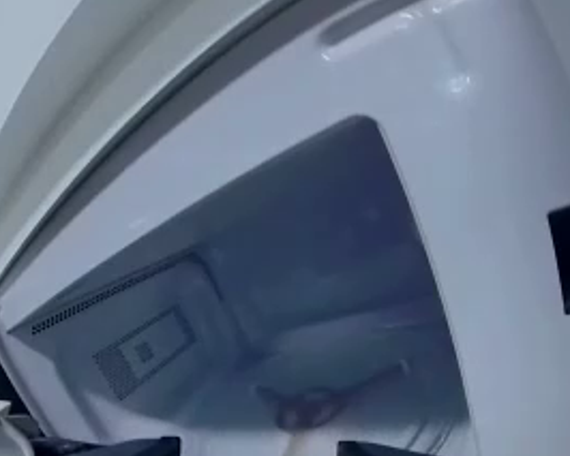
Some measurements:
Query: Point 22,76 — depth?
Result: It's about 0.610 meters away.
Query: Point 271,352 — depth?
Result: It's about 0.386 meters away.
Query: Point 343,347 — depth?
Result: It's about 0.326 meters away.
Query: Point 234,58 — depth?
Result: It's about 0.075 meters away.
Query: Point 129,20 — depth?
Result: It's about 0.616 meters away.
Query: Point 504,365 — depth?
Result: It's about 0.064 meters away.
